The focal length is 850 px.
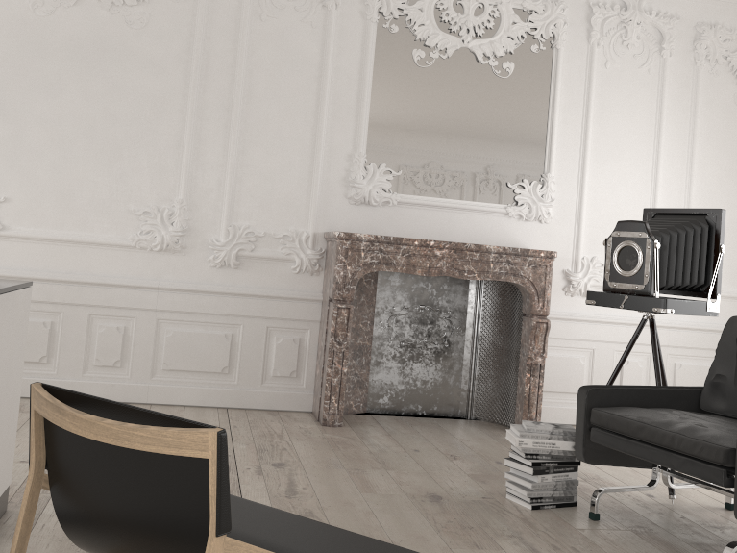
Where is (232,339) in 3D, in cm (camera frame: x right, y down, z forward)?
(-92, 43, 580)

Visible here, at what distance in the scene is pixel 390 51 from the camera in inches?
234

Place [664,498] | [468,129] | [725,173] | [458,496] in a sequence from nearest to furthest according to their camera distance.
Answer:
1. [458,496]
2. [664,498]
3. [468,129]
4. [725,173]

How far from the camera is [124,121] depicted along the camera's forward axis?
560 cm

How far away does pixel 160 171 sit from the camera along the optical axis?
223 inches

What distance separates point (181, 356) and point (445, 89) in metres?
2.61

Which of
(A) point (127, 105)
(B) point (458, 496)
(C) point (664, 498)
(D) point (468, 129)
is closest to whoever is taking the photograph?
(B) point (458, 496)

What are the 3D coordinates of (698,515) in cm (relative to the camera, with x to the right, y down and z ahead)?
(158, 114, 417)

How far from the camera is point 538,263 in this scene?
572cm

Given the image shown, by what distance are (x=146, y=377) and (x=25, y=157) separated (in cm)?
164

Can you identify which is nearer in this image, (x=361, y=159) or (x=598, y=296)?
(x=598, y=296)

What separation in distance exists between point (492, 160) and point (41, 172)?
3098mm

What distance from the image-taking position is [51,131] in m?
5.52

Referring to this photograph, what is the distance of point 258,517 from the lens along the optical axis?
225cm

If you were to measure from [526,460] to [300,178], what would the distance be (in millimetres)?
2650

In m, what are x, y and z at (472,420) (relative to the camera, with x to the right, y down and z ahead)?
(0.74, 1.02, 6.14)

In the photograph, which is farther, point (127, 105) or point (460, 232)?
point (460, 232)

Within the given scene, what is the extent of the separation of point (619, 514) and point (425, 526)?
1041 mm

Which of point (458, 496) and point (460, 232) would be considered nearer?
point (458, 496)

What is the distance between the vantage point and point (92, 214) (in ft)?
18.3

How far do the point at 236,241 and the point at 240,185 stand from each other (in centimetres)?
39

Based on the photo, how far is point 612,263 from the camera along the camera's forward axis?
15.2 feet

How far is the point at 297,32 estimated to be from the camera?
19.0ft
